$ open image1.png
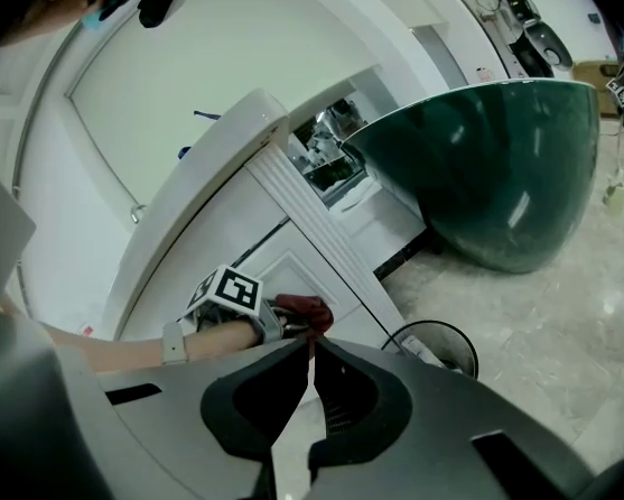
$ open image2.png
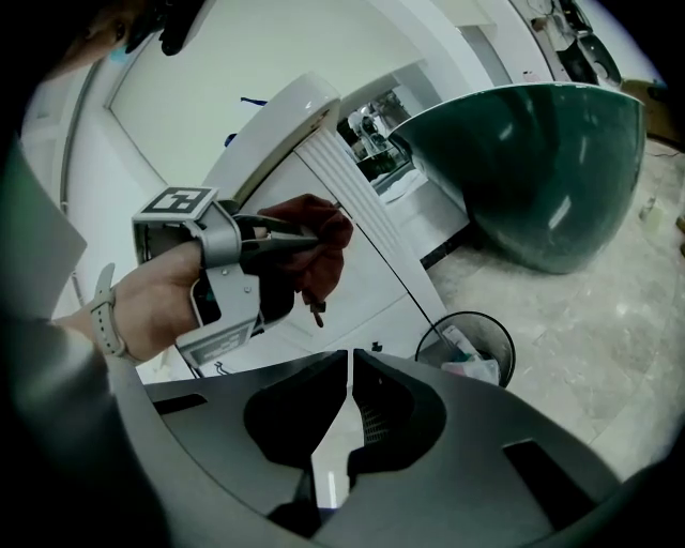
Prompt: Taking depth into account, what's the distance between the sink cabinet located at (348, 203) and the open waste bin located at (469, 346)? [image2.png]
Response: ~50.6 centimetres

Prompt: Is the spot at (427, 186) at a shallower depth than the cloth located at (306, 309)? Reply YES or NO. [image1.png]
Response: NO

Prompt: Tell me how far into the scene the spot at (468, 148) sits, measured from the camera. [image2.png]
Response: ~20.6 centimetres

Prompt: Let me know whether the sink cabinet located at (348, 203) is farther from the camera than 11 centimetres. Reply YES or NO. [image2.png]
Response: YES

